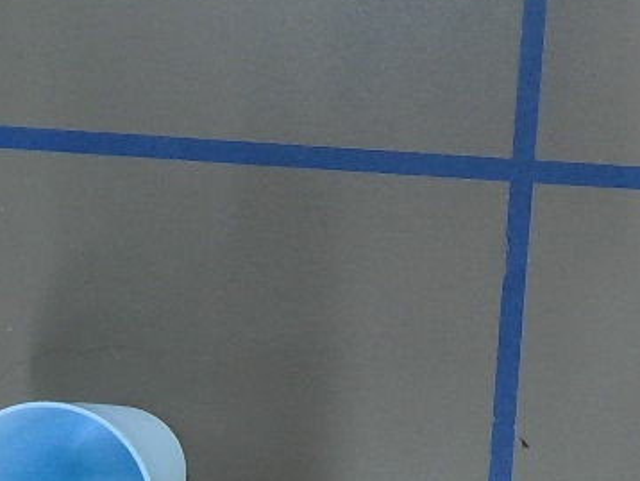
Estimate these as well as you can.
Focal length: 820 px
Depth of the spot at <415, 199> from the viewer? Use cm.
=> It's 36.2 cm away.
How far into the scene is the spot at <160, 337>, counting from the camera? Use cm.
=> 36.7 cm or so.
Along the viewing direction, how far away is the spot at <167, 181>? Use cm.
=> Roughly 37.3 cm from the viewpoint.
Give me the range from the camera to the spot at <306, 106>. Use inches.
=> The depth is 14.6 in.
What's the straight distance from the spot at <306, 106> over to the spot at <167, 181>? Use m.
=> It's about 0.070 m.
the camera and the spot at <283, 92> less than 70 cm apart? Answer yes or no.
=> Yes
